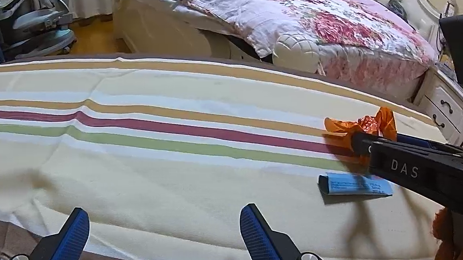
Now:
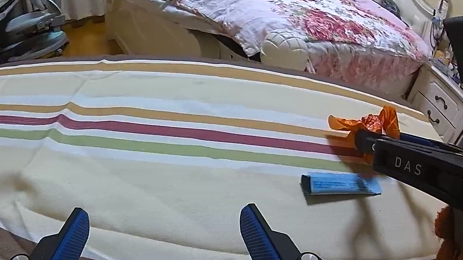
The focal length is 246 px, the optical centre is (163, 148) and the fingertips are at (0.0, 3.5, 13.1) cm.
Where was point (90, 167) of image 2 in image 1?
[111, 165]
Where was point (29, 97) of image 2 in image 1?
[44, 94]
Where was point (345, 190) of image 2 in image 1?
[359, 191]
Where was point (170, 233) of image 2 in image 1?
[196, 232]
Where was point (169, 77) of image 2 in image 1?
[187, 77]
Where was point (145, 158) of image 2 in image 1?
[169, 156]
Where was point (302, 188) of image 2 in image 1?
[319, 188]
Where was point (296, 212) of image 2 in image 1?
[309, 212]
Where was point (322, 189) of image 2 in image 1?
[338, 189]
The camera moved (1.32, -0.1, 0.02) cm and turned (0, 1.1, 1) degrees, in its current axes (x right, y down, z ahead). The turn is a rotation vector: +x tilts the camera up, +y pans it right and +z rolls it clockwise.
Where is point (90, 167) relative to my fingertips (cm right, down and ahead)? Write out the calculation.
Same point in image 1: (111, 165)
Lens distortion: too large to triangulate
Depth ≈ 17.6 cm
Right of the camera ≈ -5.5 cm
Down from the camera ≈ 1.4 cm
From the fingertips = (right, down, depth) - fingertips = (-5.5, 1.4, 17.6) - (0.0, 3.5, 13.1) = (-5.5, -2.1, 4.5) cm
Between the fingers? no
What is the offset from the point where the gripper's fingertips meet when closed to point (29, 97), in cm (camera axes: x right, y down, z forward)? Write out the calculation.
Same point in image 1: (44, 94)
Lens distortion: too large to triangulate
Depth ≈ 25.0 cm
Right of the camera ≈ -15.6 cm
Down from the camera ≈ -5.9 cm
From the fingertips = (right, down, depth) - fingertips = (-15.6, -5.9, 25.0) - (0.0, 3.5, 13.1) = (-15.6, -9.4, 11.9) cm
Between the fingers? no
